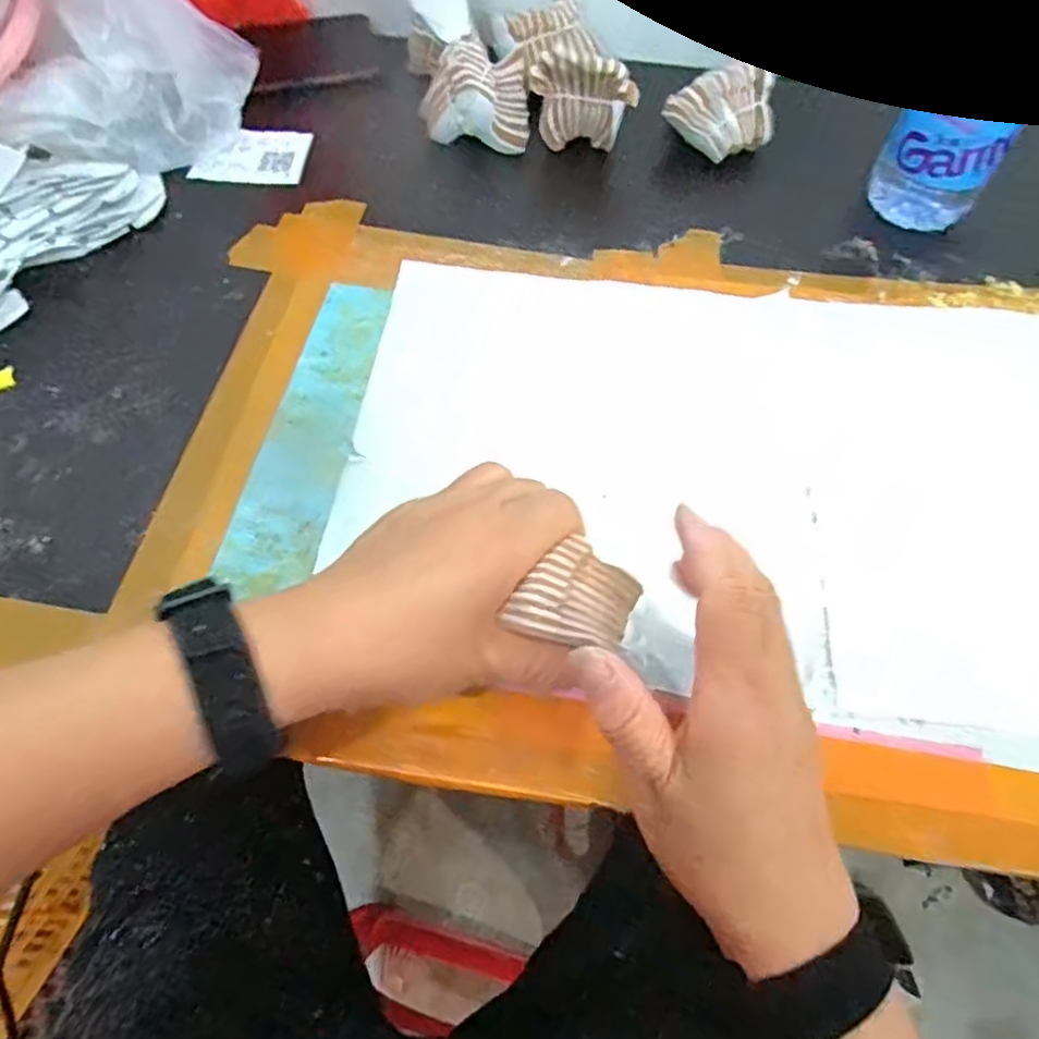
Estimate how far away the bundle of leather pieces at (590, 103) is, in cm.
49.8
